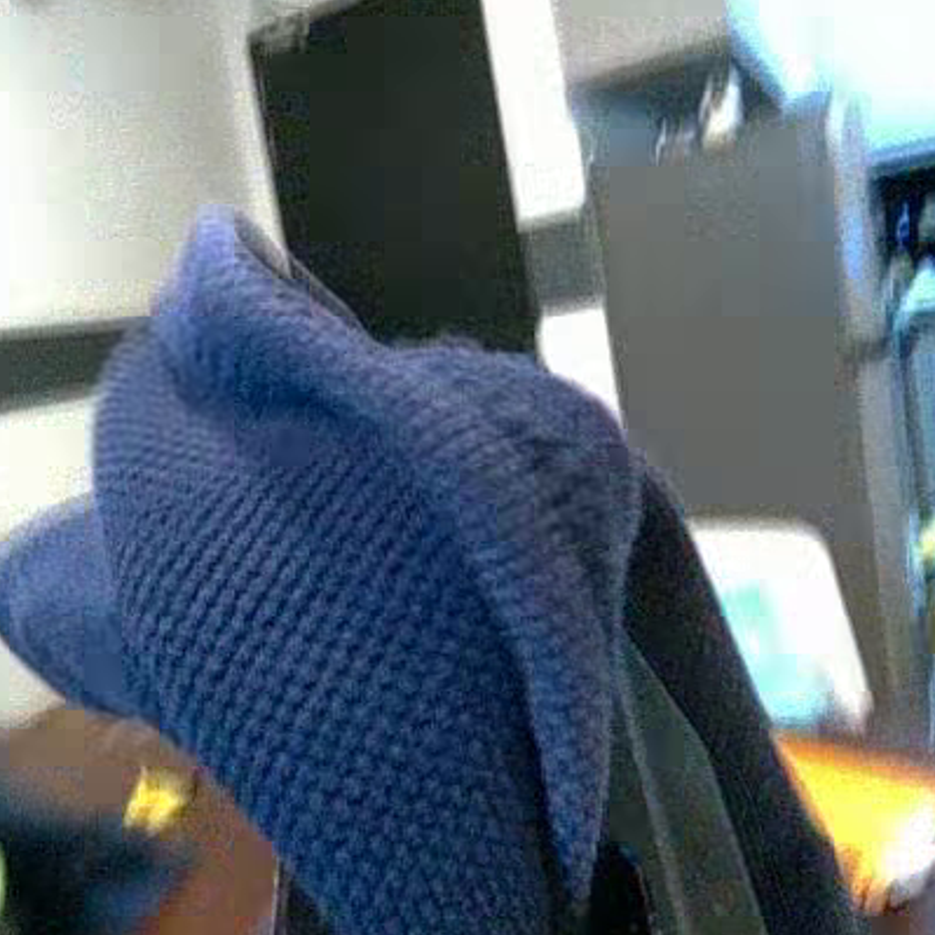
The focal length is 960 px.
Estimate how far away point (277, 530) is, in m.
0.064
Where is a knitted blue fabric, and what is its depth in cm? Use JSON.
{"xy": [340, 568], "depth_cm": 6.2}
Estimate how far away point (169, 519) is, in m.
0.068
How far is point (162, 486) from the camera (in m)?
0.071
